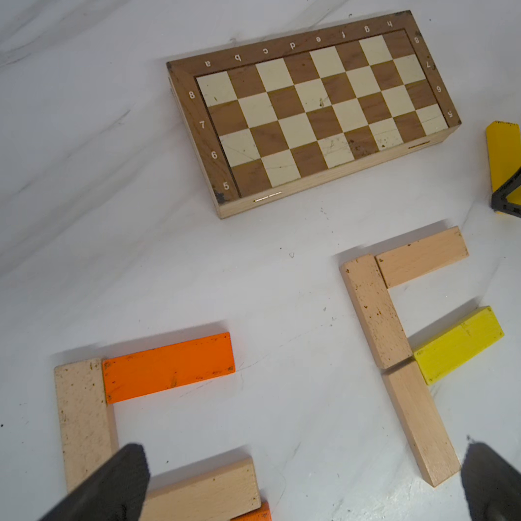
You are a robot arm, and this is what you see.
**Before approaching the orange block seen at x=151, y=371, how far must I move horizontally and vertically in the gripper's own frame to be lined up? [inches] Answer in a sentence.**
To line the gripper up with the orange block seen at x=151, y=371 in its own frame, it should move 4.4 inches to the left and 3.0 inches down.

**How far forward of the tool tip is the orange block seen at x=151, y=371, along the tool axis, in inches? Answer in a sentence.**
Projected onto the approach axis, the distance from the fingertips to the orange block seen at x=151, y=371 comes to 4.8 inches.

